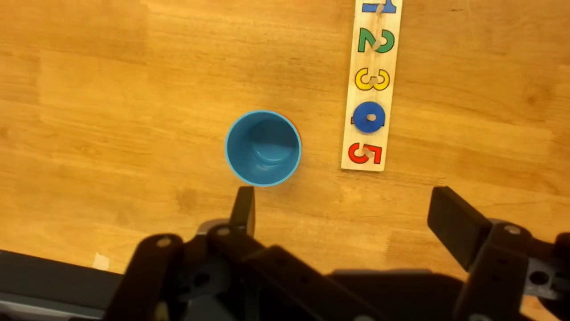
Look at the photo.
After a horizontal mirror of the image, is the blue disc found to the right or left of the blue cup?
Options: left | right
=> left
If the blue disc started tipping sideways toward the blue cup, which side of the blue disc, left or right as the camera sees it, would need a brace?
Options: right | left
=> left
